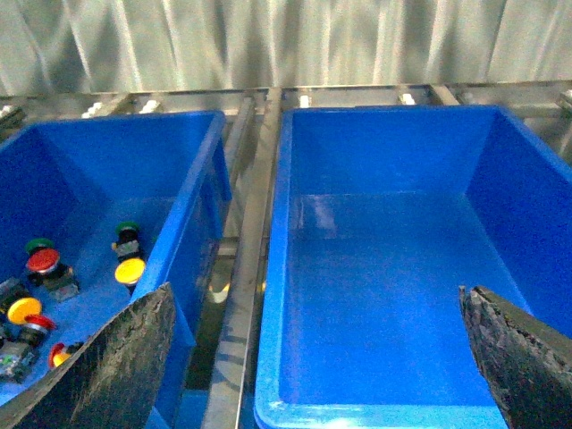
Check the distance from my fingertips to the yellow button at (130,270).
Answer:
438 millimeters
